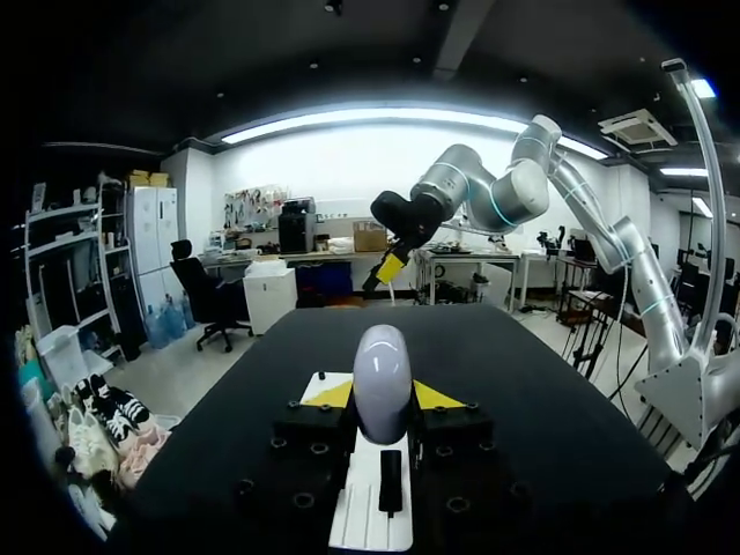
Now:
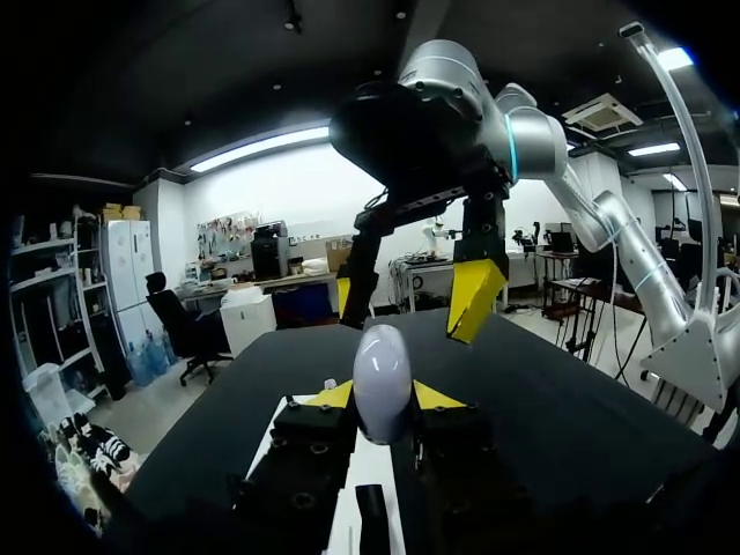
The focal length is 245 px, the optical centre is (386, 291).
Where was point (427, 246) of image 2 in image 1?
[452, 237]
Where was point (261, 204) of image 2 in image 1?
[292, 178]
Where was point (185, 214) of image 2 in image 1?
[213, 183]
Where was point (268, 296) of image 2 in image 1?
[292, 270]
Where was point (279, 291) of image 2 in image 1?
[302, 266]
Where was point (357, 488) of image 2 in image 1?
[382, 452]
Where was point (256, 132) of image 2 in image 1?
[290, 108]
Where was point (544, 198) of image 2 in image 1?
hidden
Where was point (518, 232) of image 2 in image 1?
[543, 234]
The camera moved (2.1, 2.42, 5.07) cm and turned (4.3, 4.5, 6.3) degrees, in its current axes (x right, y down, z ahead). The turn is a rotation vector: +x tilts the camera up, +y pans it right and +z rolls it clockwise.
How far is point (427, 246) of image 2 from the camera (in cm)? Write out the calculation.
Match in image 1: (452, 237)
Lens distortion: small
Without the rotation = (452, 237) rotated by (-4.3, -4.5, -6.3) degrees = (426, 251)
Shift in y = 251 - 246 = 5 px, too small to triangulate
Estimated depth: about 313.1 cm
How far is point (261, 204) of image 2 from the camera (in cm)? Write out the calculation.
Match in image 1: (292, 178)
Lens distortion: too large to triangulate
Estimated depth: about 286.5 cm
